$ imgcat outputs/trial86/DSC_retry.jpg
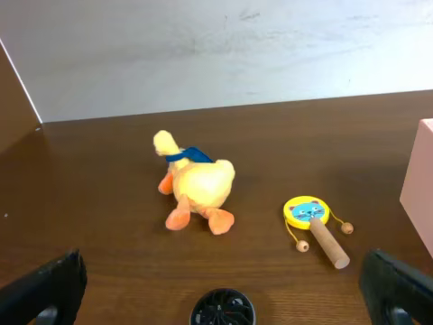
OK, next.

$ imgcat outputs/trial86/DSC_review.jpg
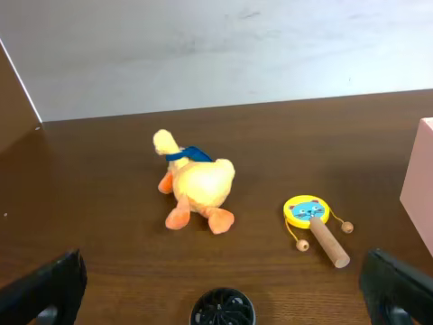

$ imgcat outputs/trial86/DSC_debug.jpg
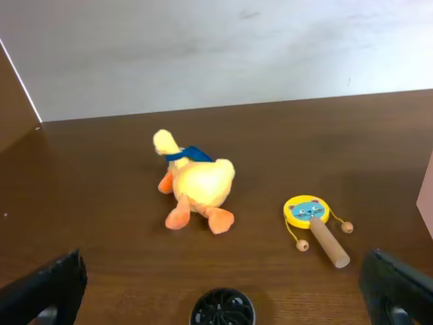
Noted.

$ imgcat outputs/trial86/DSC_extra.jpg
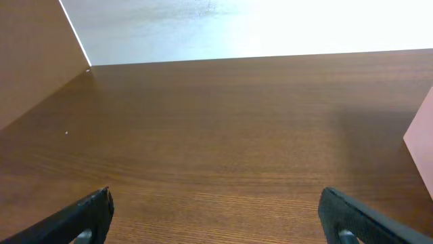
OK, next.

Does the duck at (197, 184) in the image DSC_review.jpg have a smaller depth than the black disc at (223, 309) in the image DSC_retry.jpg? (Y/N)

N

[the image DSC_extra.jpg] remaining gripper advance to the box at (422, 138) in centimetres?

15.5 cm

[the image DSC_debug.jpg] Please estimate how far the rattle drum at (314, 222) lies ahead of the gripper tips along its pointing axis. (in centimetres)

18.0 cm

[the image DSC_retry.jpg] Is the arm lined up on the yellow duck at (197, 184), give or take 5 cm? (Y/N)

N

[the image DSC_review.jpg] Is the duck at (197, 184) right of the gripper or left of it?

left

